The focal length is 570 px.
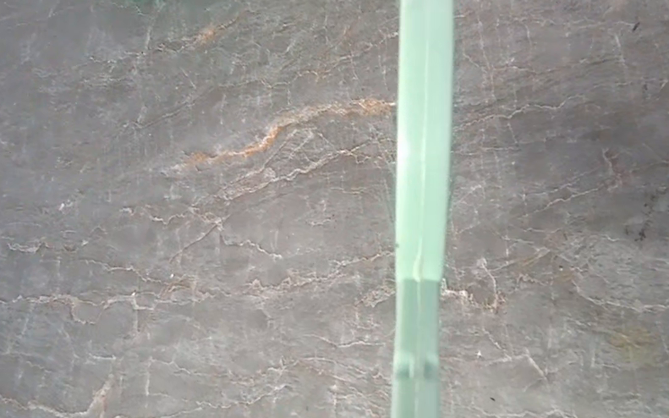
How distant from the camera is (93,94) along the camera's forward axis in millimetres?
506

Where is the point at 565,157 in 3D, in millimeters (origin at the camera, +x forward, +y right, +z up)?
(303, 130, 27)

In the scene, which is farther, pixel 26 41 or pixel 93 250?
pixel 26 41

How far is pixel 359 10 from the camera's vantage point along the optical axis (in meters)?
0.399

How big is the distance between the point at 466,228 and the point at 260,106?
0.586 feet

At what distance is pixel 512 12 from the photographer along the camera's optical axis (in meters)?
0.342

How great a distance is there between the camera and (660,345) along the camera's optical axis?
0.258 metres

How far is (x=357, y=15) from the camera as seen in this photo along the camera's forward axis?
0.398 metres

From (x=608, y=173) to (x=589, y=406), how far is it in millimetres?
114

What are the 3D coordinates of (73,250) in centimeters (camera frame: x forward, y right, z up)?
(46.5, -19.5, -2.9)

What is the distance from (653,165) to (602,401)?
0.117 metres

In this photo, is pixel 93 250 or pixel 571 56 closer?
pixel 571 56

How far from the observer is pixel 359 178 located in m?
0.362

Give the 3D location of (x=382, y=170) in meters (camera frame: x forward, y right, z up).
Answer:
(0.356, 0.033, 0.023)

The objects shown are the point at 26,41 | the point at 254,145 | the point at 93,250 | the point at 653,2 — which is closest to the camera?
the point at 653,2

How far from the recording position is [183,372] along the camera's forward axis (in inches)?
15.19

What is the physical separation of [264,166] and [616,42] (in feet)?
0.773

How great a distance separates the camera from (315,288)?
0.356m

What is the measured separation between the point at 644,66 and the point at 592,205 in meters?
0.080

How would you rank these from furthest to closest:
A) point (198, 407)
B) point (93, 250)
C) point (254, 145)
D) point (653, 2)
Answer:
point (93, 250) → point (254, 145) → point (198, 407) → point (653, 2)

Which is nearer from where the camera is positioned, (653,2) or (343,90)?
(653,2)

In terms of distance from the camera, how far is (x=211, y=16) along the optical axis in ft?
1.529
